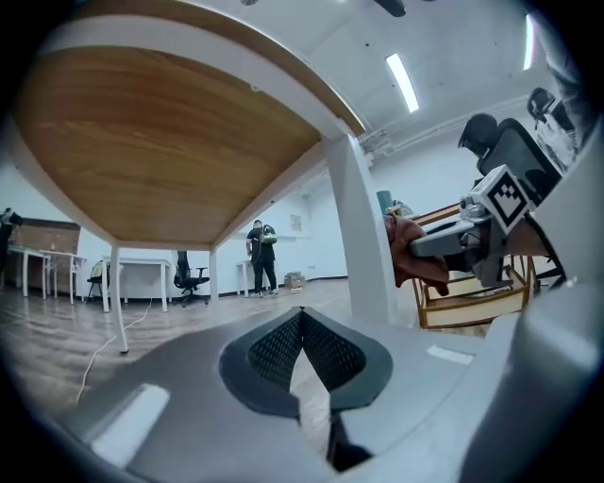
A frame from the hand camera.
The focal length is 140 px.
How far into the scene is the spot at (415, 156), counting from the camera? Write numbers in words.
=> Two hundred fifty-nine centimetres.
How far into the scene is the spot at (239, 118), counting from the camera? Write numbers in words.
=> Eighteen centimetres.
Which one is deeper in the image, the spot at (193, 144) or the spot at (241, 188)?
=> The spot at (241, 188).
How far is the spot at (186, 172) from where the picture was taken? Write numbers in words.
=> Twenty-six centimetres.
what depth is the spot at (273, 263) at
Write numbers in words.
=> Two hundred seventy-nine centimetres.
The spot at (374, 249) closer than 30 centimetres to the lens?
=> Yes.
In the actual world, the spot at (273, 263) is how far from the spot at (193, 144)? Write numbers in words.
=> Two hundred seventy centimetres.
